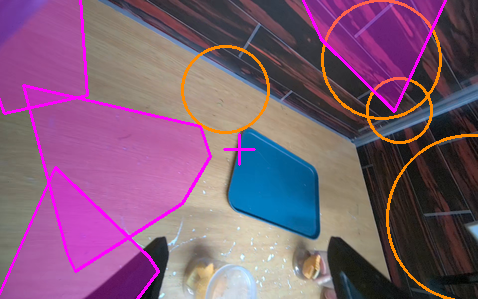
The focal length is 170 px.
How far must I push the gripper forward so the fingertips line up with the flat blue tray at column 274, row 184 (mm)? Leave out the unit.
315
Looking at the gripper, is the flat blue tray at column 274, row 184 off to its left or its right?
right
